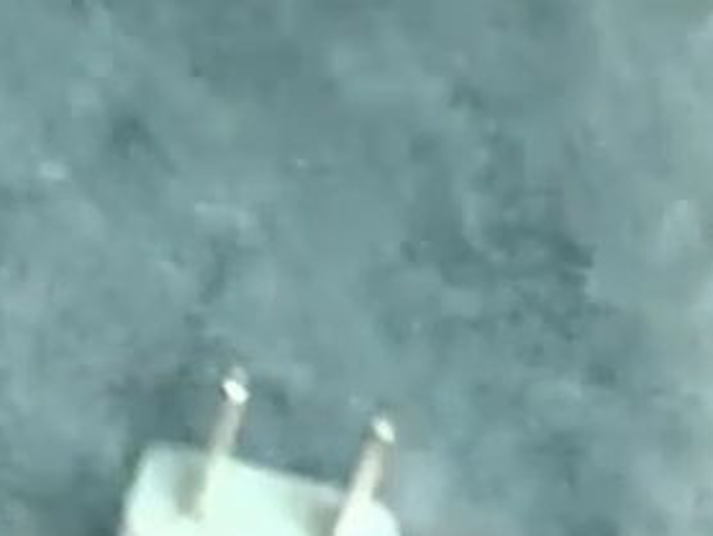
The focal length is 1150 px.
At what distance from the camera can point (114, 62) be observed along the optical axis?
0.095 meters

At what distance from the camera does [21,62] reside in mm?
94

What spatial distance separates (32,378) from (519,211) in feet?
0.155

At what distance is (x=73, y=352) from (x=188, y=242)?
1.6 centimetres

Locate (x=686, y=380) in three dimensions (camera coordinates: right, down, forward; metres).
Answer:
(0.031, 0.011, 0.113)

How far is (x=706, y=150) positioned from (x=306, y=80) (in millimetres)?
34

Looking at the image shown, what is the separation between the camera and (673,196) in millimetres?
104

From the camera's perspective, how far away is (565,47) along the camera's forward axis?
0.098 metres

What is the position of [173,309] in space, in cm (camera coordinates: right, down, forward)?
(-1.7, 0.4, 10.5)

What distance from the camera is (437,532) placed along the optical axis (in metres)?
0.119

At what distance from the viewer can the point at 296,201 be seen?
0.333 ft

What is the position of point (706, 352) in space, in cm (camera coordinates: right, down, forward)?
(3.2, 0.8, 11.1)

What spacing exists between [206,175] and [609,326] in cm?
3.9

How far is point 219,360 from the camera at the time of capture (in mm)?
108

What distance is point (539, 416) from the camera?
113 mm

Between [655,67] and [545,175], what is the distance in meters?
0.012

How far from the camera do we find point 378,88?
0.098m
